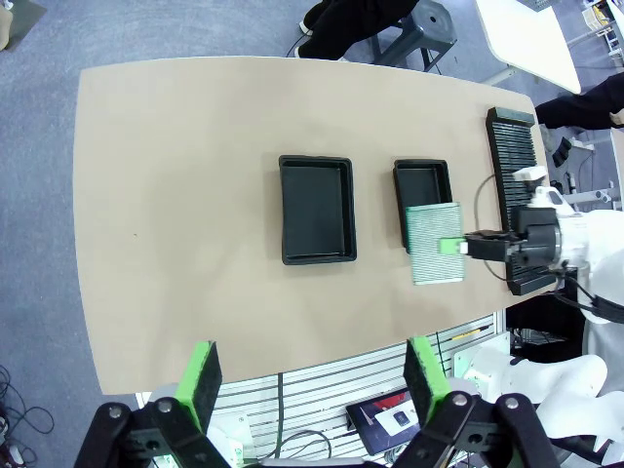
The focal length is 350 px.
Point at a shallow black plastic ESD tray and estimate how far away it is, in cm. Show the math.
Location: (317, 184)
Edge pixels: (283, 210), (353, 208)
Size in the image = √((353 − 283)² + (210 − 208)²) = 70 px
Real size ≈ 12.8 cm
Depth = focal length × real size / size in the image = 350 × 12.8 / 70 = 64.0 cm
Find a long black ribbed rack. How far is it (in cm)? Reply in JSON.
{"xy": [508, 126], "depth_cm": 80.2}
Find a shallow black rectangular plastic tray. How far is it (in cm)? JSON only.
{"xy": [421, 179], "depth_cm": 72.4}
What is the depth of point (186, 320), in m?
0.56
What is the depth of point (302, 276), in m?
0.63
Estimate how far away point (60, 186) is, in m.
1.20
